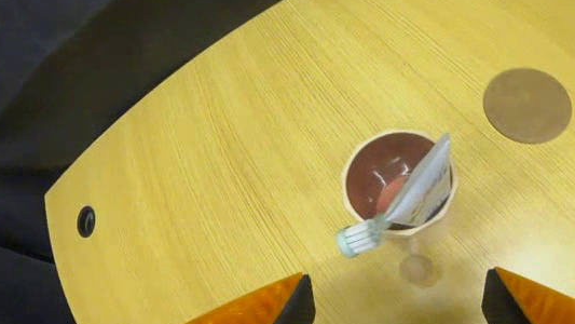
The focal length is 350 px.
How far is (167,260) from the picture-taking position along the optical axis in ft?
1.21

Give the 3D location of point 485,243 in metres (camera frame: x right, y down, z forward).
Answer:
(0.158, 0.080, 0.242)

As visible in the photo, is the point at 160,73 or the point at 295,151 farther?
the point at 160,73

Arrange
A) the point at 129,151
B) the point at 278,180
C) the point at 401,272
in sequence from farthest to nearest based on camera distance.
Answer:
1. the point at 129,151
2. the point at 278,180
3. the point at 401,272

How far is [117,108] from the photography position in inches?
19.42

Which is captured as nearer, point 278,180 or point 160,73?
point 278,180

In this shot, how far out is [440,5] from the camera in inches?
13.92

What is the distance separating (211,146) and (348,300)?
244mm

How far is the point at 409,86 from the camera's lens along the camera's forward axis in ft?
1.07

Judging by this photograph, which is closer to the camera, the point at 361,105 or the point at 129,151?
the point at 361,105

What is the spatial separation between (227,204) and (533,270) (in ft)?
0.99

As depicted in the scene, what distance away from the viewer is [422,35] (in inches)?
13.65

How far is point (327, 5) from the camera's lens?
427mm

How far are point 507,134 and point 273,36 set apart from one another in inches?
12.96

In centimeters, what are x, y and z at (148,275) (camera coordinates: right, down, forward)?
(-17.7, 15.1, 37.2)

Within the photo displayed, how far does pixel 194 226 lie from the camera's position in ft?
1.22

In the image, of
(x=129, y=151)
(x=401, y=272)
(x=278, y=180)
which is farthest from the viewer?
(x=129, y=151)

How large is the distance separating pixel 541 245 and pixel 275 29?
0.43 m

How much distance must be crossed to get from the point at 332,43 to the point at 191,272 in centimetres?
33.8

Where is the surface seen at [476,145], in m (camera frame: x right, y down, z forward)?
(0.169, -0.016, 0.276)

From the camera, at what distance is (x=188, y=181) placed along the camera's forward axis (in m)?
0.40

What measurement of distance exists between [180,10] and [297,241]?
361 mm

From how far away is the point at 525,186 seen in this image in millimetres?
243
